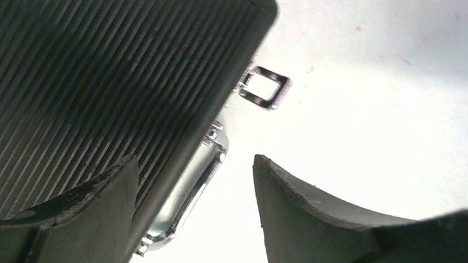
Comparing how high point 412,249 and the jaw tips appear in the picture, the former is lower.
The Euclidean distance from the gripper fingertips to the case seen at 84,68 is 9 cm.
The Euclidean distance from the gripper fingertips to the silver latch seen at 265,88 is 12 cm.
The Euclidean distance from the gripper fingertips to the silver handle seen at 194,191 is 10 cm.
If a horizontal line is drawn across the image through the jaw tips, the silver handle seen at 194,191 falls below it.
